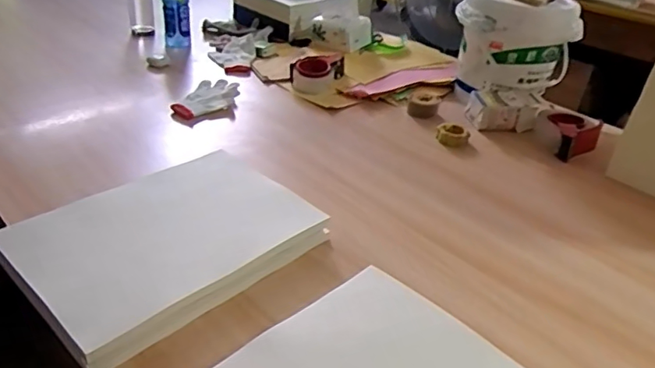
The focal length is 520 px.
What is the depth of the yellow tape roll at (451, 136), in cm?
110.9
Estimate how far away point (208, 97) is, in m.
1.137
